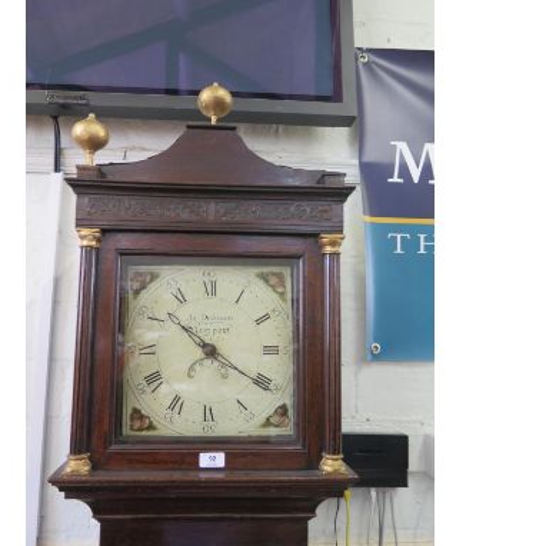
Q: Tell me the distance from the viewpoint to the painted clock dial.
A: 120 cm.
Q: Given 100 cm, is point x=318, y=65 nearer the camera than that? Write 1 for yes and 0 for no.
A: 0
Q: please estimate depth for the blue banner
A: 153 cm.
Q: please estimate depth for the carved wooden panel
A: 120 cm.
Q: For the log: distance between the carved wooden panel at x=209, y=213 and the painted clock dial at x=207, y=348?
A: 22 cm.
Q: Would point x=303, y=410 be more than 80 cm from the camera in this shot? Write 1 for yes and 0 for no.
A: 1
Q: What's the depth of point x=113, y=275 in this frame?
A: 119 cm.
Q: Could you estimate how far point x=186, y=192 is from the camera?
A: 120 cm.
